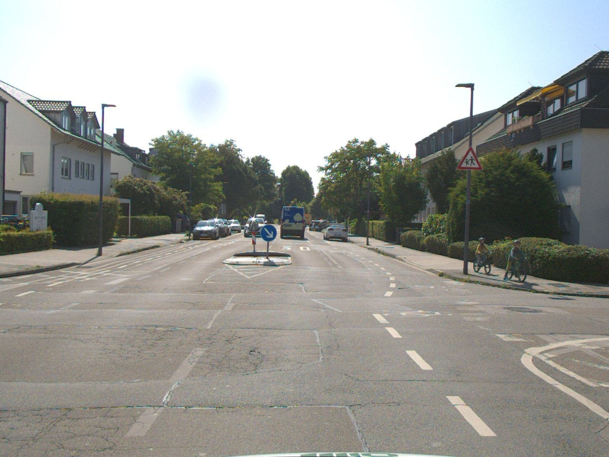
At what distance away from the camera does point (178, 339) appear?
7.94m

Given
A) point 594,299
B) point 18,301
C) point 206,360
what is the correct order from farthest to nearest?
point 594,299 → point 18,301 → point 206,360

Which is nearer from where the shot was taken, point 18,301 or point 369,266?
point 18,301

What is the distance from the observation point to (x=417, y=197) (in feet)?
154

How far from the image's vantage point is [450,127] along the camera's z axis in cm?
5227

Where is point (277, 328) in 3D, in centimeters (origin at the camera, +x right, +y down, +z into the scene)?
(-39, 137, 888)

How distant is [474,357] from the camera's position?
693 cm

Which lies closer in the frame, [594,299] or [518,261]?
[594,299]

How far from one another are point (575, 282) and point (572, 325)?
739cm

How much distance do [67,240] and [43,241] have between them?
128 inches

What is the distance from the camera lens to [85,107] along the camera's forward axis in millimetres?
48474

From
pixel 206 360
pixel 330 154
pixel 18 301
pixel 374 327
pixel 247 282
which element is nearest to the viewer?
pixel 206 360

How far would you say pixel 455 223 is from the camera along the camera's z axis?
91.2 ft

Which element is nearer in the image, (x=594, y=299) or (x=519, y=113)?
(x=594, y=299)

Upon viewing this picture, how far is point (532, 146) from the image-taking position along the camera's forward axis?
2967 cm

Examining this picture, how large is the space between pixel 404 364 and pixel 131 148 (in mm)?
63681

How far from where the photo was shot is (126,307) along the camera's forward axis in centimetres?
1080

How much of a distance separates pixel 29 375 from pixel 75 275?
11.4 metres

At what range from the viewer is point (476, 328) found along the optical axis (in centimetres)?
884

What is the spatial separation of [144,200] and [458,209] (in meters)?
34.8

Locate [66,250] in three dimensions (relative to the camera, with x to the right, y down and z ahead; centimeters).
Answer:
(-1019, 91, 2657)

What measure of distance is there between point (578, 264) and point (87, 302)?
42.3 ft

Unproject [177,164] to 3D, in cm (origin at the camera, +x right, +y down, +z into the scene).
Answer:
(-1383, -664, 6728)
